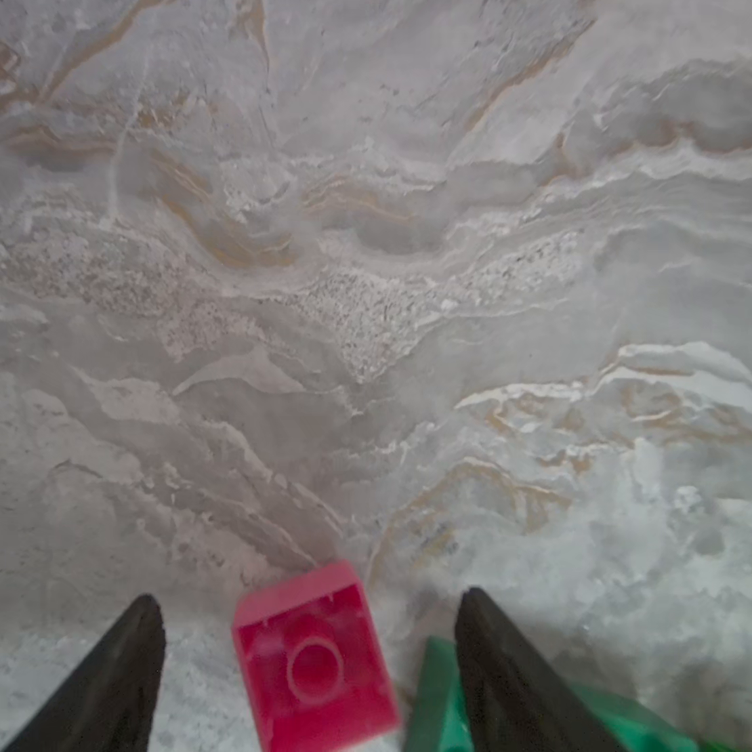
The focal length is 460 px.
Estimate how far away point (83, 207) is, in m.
0.142
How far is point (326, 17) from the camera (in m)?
0.159
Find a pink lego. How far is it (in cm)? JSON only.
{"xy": [310, 657], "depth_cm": 10.7}
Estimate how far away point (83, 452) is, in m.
0.130
